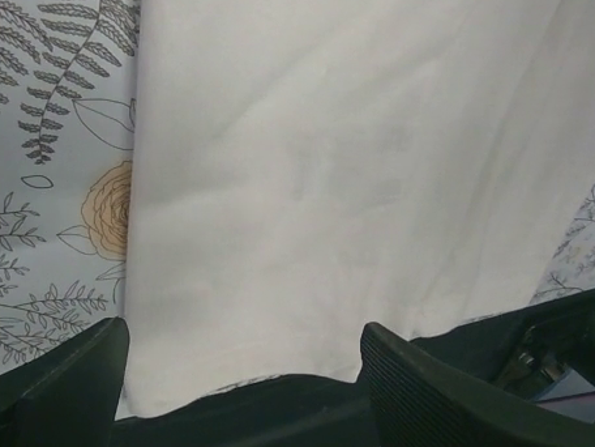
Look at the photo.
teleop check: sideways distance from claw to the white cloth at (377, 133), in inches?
About 2.2 inches right.

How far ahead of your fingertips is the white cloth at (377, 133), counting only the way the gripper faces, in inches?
I'd say 3.7 inches.

